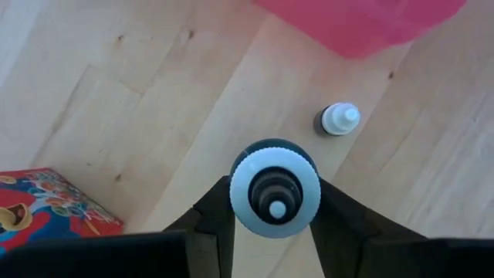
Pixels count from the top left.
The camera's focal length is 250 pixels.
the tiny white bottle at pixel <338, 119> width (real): 2cm.
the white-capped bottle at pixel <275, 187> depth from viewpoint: 7cm.
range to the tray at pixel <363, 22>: 12cm.
